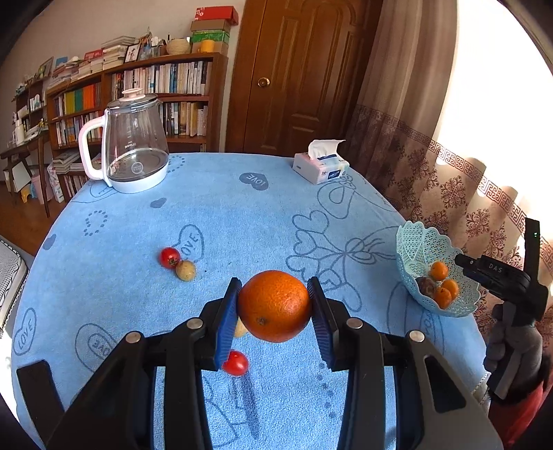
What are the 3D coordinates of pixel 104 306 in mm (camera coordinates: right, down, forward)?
(-211, 98, 189)

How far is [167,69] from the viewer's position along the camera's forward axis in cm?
87.7

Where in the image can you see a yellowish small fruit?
(240, 329)

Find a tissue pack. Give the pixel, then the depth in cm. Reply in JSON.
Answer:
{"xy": [320, 166], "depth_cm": 48.0}

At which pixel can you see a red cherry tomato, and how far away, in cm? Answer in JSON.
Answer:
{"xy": [236, 362], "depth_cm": 17.2}

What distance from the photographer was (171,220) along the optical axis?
325mm

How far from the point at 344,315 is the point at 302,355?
16.0 cm

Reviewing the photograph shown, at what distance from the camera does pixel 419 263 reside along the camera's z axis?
34.9cm

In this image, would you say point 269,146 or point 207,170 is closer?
point 207,170

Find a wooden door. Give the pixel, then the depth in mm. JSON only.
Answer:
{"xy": [297, 69], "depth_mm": 1060}

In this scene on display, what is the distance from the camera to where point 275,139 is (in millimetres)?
1362

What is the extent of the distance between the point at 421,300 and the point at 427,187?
2.106 ft

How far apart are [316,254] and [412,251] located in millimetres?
213

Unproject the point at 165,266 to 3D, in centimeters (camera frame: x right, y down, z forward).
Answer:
(-14.5, 5.1, 25.3)

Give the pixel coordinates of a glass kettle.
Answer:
(133, 145)

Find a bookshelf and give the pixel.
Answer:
[145,90]

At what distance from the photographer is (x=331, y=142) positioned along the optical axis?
0.505 meters

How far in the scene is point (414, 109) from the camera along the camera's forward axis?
2.469 ft

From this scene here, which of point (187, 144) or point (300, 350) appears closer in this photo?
point (300, 350)

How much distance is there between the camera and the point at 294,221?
0.379 m

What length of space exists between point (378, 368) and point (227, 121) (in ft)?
4.866

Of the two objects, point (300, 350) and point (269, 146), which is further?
point (269, 146)

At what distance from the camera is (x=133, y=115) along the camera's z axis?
29.3cm
